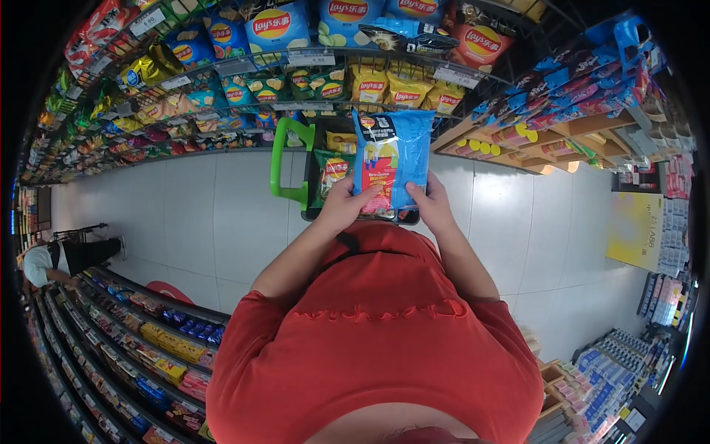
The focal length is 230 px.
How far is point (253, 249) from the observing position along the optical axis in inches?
55.14

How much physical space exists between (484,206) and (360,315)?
4.765 ft

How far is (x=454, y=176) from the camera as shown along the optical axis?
1379 millimetres

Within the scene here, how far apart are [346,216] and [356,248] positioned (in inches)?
2.26

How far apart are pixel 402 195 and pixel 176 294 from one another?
1986 millimetres

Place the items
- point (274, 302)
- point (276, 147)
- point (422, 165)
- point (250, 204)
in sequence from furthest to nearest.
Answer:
1. point (250, 204)
2. point (276, 147)
3. point (422, 165)
4. point (274, 302)

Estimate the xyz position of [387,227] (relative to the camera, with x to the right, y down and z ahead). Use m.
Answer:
(0.056, 0.002, 0.460)

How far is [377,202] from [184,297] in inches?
72.52

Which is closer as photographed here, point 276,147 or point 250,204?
point 276,147

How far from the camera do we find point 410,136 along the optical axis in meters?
0.338

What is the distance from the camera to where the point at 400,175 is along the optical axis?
37.5 centimetres

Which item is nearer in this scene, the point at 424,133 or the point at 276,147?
the point at 424,133

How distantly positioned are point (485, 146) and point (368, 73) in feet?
2.740

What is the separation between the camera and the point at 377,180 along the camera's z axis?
0.381 metres

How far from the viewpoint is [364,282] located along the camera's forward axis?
31.0 cm

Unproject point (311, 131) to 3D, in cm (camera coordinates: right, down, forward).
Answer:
(-16.7, -32.4, 71.6)

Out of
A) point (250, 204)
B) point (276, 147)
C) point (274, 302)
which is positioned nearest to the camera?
point (274, 302)

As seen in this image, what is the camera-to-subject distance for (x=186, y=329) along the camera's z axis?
1.084 metres

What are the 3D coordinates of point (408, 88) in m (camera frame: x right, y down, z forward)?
(0.132, -0.378, 0.533)

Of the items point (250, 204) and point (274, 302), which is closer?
point (274, 302)

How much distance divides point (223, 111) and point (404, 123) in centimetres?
69.0

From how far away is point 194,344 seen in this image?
3.323 feet

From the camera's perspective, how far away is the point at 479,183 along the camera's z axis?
1377 mm
